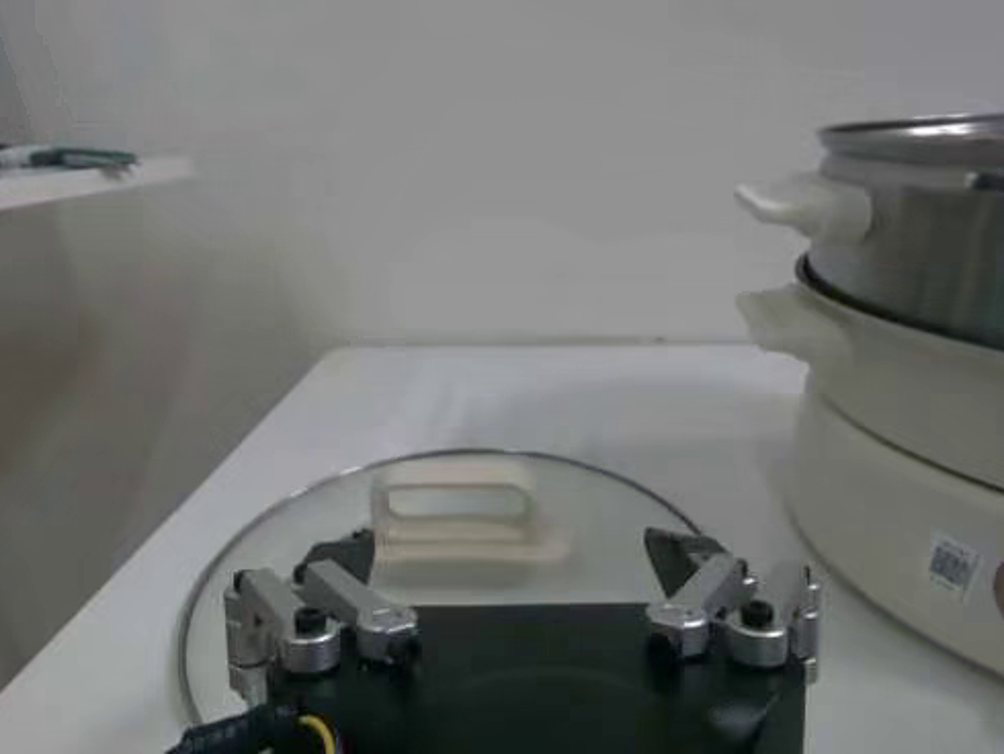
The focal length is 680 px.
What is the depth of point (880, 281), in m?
0.283
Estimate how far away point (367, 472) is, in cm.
48.6
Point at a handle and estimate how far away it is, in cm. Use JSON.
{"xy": [791, 328], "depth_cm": 31.8}
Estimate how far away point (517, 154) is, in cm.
66.6
